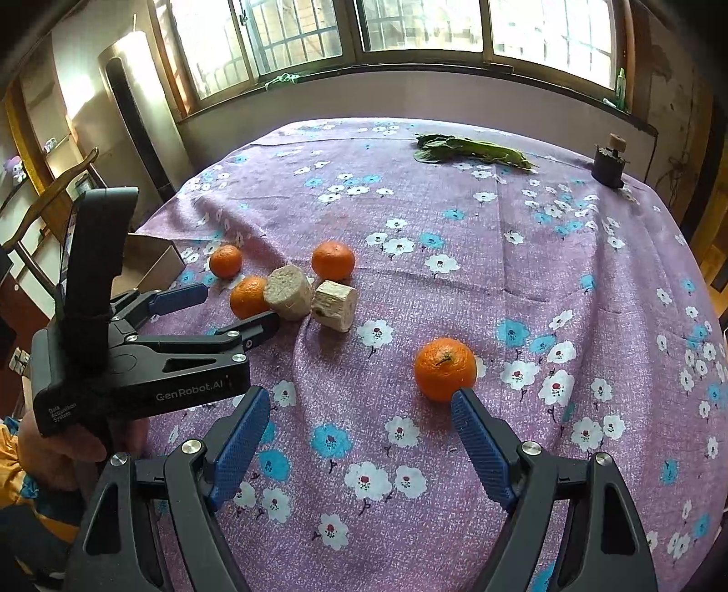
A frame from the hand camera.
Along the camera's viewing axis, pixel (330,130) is 20 in out.
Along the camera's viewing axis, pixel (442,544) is 4 in out.
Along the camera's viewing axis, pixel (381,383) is 7 in out.
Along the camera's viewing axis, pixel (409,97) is 36 in out.
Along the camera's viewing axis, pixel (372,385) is 7 in out.
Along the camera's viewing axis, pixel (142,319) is 6 in out.
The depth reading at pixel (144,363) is 4 in.
